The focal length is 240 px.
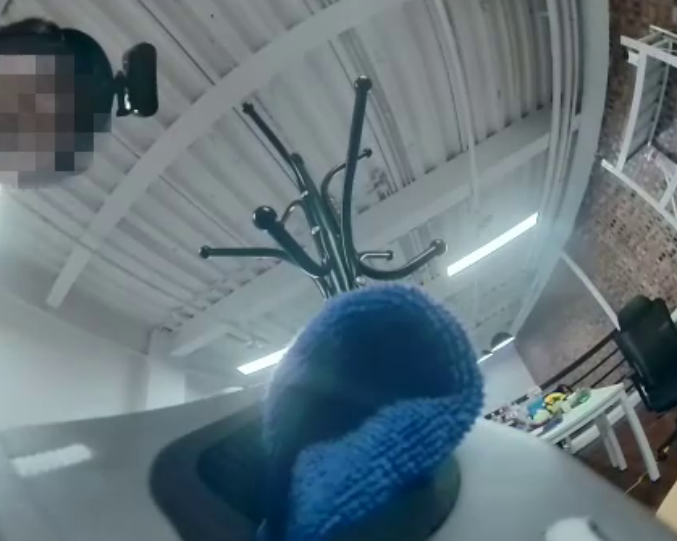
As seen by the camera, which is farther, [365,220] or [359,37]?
[365,220]

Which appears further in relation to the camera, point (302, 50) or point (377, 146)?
point (377, 146)

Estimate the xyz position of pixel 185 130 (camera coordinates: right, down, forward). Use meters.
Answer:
(-0.900, -0.846, 1.148)

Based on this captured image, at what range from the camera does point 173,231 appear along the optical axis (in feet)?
5.700

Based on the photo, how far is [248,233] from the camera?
1975 mm

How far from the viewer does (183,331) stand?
102.10 inches

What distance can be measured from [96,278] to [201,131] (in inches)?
77.88

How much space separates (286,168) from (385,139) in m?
0.775

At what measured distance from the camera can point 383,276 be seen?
0.294 metres

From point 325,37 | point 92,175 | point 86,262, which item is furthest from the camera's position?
point 86,262

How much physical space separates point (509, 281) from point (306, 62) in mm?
3745

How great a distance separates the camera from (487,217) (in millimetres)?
2386

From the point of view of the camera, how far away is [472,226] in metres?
2.536

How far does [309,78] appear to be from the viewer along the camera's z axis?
1250 millimetres

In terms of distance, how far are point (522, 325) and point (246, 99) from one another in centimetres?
509.8

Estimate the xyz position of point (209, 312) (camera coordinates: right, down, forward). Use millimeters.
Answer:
(-1458, 491, 2507)

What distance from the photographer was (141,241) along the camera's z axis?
1689 mm
